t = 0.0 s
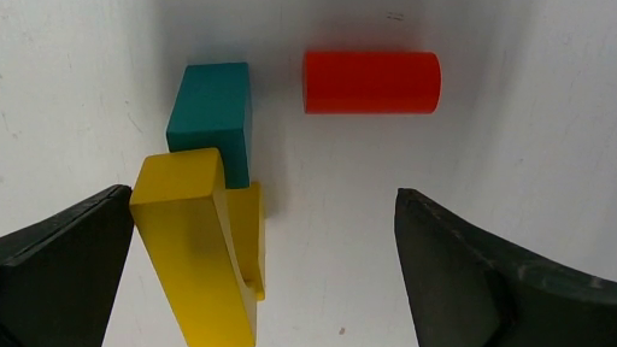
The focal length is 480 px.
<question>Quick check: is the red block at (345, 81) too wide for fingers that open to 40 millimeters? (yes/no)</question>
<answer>No.</answer>
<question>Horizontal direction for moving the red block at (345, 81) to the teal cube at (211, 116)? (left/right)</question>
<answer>Left.</answer>
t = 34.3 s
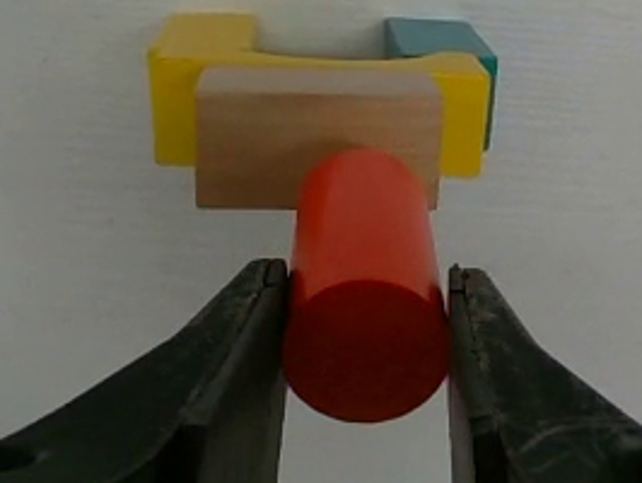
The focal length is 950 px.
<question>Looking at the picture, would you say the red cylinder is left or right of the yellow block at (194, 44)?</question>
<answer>Right.</answer>
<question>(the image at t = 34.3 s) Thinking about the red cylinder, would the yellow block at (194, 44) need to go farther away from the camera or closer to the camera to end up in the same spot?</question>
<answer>Closer.</answer>
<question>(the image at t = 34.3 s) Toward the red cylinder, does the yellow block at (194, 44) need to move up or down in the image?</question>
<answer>Down.</answer>
